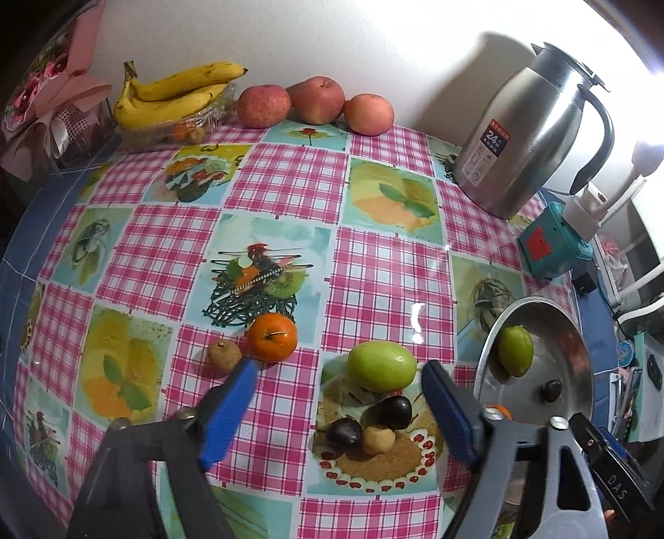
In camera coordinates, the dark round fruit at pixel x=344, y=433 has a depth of 16.1 cm.
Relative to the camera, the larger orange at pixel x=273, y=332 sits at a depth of 17.2 cm.
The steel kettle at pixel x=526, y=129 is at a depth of 18.8 cm.
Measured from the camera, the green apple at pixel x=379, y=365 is 16.8 cm away.
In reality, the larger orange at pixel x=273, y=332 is 3.6 cm wide.
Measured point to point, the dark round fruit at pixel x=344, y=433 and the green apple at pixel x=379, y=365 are 5.5 cm apart.
